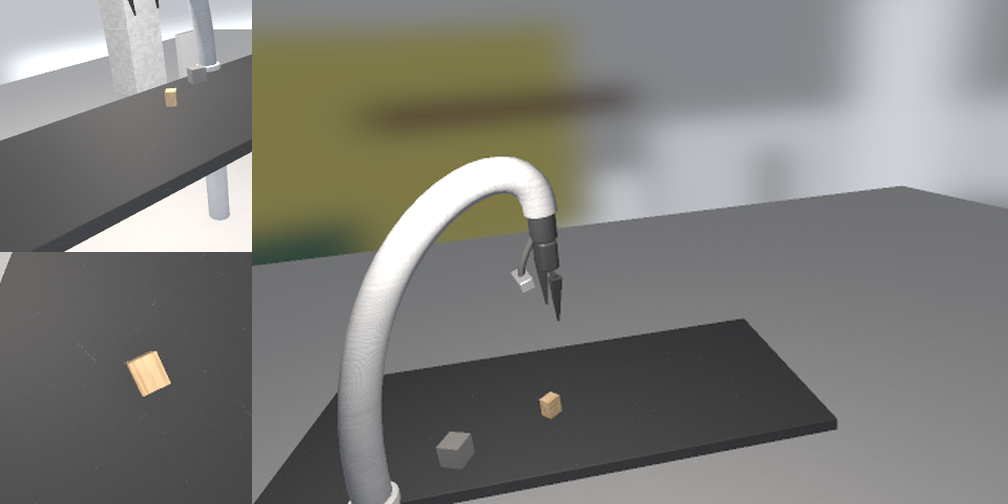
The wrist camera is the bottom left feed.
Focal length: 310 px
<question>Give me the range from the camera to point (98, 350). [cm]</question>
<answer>34.3</answer>
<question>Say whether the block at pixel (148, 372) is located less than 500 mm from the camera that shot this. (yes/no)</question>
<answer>yes</answer>
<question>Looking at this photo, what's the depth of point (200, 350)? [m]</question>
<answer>0.348</answer>
